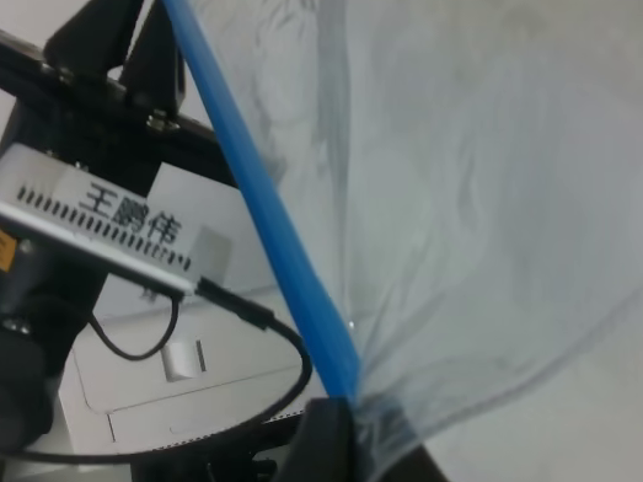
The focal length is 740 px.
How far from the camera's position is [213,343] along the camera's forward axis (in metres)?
1.200

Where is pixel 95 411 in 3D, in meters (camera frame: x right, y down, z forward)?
(-0.369, 0.278, 1.212)

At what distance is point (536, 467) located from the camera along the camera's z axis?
319 mm

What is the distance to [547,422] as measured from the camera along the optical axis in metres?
0.301

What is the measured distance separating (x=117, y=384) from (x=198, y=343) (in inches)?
5.77

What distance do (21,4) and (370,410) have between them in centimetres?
64.8

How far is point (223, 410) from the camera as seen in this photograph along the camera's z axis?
1267 millimetres

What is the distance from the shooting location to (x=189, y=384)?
1.228 meters

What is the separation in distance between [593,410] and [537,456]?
0.185 ft

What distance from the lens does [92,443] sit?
1.240 metres

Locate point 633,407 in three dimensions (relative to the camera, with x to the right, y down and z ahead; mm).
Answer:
(104, 55, 246)

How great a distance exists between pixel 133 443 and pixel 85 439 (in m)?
0.078

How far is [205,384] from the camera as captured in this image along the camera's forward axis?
1.234 m

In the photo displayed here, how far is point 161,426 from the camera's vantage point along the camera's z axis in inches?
49.38

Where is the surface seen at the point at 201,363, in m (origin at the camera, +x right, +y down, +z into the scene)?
(-0.198, 0.201, 1.213)

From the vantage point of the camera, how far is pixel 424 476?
0.090 metres
